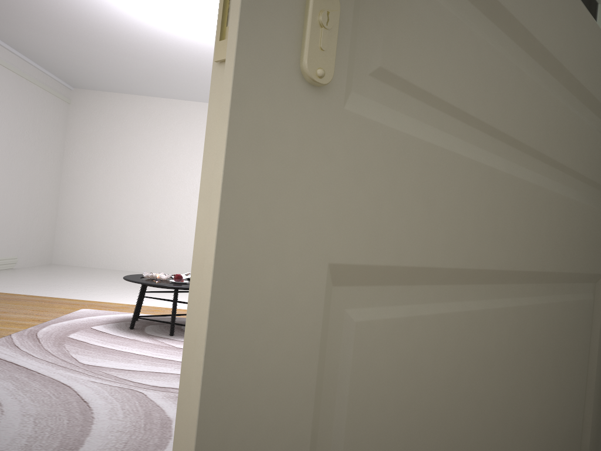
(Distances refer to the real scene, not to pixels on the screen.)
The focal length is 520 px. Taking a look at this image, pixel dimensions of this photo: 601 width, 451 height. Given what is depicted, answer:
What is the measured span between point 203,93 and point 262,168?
9.08 metres

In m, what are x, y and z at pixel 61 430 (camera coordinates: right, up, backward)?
(-1.16, -0.91, -2.31)

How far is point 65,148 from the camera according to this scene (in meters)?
9.45

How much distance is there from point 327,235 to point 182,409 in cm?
16

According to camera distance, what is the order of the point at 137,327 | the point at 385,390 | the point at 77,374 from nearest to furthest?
the point at 385,390
the point at 77,374
the point at 137,327

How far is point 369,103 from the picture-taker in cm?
45

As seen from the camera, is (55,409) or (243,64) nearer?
(243,64)

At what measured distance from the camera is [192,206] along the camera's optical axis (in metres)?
9.55

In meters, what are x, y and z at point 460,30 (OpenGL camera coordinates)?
(0.15, 0.21, -0.56)

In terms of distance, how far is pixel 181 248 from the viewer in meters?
9.53

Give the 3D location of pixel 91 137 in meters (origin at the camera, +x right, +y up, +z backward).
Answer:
(-4.19, 1.61, -9.47)

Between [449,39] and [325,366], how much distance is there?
36 cm

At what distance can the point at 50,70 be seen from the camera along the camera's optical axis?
839cm

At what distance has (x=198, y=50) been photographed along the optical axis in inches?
265

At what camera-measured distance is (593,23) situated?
2.94ft

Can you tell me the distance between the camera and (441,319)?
0.57 m

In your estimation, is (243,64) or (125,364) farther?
(125,364)

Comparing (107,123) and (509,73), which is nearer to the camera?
(509,73)

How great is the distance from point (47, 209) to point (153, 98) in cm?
270

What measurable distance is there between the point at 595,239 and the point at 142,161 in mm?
9408

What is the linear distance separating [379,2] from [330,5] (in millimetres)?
88

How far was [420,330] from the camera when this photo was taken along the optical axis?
536 mm

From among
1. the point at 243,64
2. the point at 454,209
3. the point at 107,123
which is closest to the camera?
the point at 243,64
